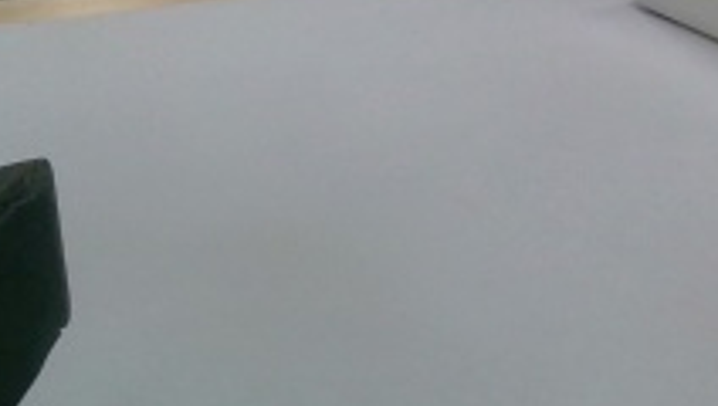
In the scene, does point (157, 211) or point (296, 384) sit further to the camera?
point (157, 211)

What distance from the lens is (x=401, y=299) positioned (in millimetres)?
243

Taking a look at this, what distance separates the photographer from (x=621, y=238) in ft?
0.914

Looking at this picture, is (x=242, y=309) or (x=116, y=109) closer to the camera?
(x=242, y=309)

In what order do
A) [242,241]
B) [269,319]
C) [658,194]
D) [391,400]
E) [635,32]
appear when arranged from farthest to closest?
[635,32], [658,194], [242,241], [269,319], [391,400]

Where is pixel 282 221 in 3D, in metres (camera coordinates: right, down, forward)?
(-0.028, 0.006, 0.270)

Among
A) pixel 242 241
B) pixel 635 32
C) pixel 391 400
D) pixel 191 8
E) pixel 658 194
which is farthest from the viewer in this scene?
pixel 635 32

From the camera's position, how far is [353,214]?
276mm

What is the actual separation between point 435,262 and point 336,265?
0.113 ft

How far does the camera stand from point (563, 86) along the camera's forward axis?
376 millimetres

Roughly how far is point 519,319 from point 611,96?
0.177 m

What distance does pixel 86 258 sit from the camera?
0.244 metres

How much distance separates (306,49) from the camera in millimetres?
385

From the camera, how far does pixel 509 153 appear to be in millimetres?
320

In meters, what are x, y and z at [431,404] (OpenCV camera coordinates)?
(0.020, 0.056, 0.211)

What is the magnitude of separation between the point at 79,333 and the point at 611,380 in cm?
15.7

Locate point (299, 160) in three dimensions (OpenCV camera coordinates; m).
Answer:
(-0.024, -0.018, 0.301)

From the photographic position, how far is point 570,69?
1.292 feet

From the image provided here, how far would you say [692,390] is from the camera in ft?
0.730

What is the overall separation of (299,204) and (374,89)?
0.101 metres

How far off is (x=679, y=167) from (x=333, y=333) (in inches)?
7.19

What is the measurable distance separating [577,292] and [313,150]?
0.120 m

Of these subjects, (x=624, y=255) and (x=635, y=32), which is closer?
(x=624, y=255)
